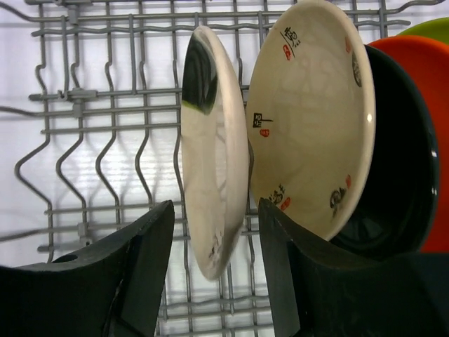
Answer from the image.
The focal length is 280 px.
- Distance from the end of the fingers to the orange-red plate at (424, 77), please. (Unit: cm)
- 13.2 cm
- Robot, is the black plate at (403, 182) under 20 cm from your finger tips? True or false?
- true
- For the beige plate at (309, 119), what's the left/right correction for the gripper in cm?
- 5.8 cm to the right
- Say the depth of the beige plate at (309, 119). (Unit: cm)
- 17.4 cm
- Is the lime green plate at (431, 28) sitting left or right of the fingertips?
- right
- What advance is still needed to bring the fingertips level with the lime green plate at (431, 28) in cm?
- 9.3 cm
